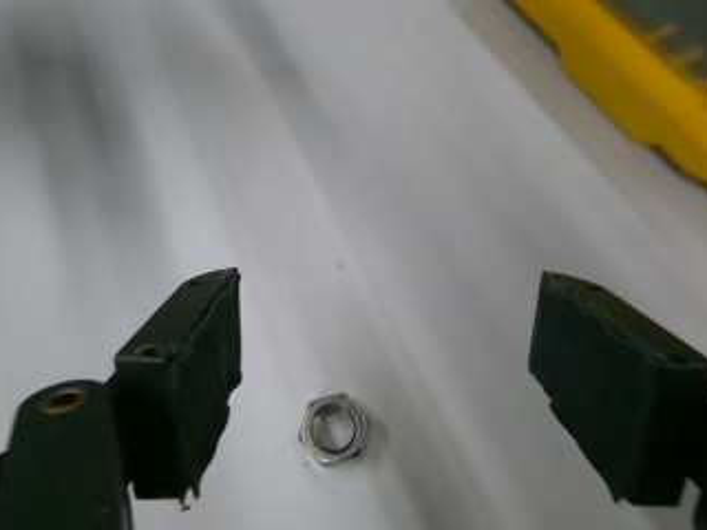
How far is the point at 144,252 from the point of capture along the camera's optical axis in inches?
7.94

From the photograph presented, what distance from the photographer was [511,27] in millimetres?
242

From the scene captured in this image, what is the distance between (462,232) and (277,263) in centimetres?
7.5

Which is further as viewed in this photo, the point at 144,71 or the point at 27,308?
the point at 144,71

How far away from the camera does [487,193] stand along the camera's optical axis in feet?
0.66

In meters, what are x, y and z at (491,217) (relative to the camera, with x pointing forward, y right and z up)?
(0.195, 0.056, 0.019)

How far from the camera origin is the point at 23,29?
0.27 metres

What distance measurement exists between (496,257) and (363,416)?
0.08 meters

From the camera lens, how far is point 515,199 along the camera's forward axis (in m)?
0.20

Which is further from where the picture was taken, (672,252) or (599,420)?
(672,252)

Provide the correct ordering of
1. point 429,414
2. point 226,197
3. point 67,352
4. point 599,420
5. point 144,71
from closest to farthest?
point 599,420 → point 429,414 → point 67,352 → point 226,197 → point 144,71

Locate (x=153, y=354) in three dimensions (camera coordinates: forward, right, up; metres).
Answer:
(0.069, -0.029, -0.013)

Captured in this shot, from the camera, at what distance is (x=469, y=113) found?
22.0 centimetres

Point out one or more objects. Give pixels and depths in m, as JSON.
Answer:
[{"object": "small silver hexagonal steel nut", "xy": [334, 429], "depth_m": 0.159}]

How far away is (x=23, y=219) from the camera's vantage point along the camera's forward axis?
214 mm

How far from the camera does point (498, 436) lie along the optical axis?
0.16 meters

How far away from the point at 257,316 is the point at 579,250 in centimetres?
12.6

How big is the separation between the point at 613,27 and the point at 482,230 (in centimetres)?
10.3
